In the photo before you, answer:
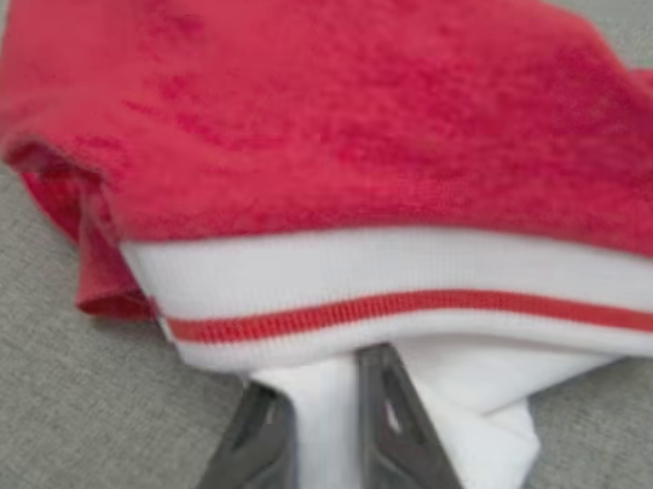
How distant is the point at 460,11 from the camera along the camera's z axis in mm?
98

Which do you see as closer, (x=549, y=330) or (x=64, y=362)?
(x=549, y=330)

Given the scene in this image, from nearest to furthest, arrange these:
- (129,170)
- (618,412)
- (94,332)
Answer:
1. (129,170)
2. (618,412)
3. (94,332)

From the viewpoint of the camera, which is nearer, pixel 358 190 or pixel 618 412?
pixel 358 190

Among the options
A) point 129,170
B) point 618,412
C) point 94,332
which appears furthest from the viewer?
point 94,332

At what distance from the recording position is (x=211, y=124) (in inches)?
3.67

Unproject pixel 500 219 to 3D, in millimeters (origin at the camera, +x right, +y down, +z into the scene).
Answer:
(28, -4, 98)

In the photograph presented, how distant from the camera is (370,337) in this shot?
95 mm

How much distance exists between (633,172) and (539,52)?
0.03m

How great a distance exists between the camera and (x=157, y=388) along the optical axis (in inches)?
4.87

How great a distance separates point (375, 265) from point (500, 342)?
2.9 centimetres

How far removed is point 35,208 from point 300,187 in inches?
4.17

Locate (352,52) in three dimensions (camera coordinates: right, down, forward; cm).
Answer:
(0.4, -3.0, 9.7)

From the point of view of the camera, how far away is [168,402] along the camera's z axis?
12.2 cm

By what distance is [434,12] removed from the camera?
0.10 m

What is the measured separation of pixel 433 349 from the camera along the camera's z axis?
104 mm

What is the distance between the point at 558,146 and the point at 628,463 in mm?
59

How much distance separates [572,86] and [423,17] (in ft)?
0.08

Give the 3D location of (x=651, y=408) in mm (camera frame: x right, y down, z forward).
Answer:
(63, 32, 114)

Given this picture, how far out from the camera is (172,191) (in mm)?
86

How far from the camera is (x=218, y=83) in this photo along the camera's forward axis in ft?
0.31
